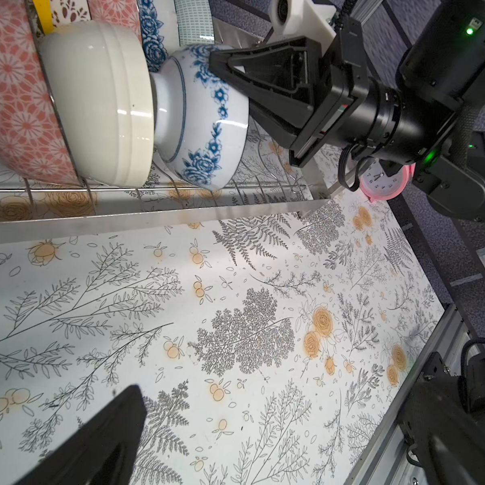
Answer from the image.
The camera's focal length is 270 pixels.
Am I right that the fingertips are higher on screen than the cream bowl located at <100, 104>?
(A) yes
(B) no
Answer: B
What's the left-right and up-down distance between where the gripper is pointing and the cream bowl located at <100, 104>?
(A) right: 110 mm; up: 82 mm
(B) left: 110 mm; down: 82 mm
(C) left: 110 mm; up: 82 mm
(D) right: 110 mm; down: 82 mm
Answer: C
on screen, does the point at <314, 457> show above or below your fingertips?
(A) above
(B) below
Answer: B
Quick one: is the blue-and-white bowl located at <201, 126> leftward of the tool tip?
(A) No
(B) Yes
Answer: B
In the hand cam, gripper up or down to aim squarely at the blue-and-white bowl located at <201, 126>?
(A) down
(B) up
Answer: B
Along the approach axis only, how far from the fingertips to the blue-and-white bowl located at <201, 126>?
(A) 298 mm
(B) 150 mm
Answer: B
